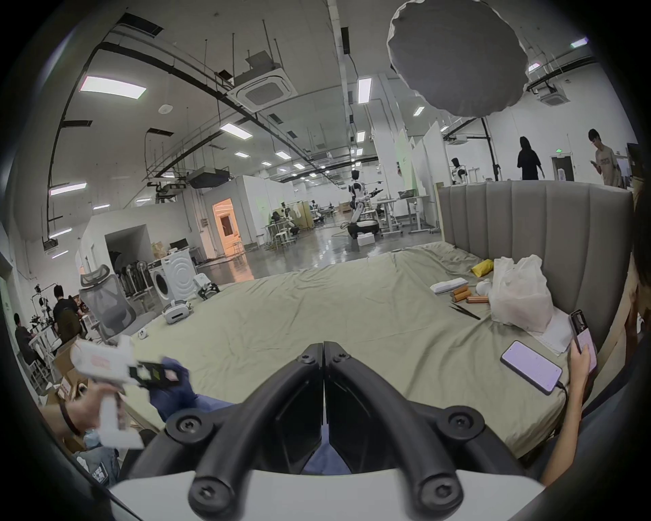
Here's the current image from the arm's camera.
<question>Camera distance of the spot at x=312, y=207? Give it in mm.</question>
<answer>7316 mm</answer>
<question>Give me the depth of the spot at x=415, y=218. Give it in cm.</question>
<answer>473.0 cm</answer>
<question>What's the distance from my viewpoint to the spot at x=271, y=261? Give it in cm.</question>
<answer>446.5 cm</answer>
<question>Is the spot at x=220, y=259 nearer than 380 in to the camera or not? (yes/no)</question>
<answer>yes</answer>
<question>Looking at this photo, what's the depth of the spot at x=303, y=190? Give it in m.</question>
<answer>7.453 m</answer>
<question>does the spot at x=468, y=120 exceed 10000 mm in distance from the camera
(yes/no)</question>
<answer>no</answer>
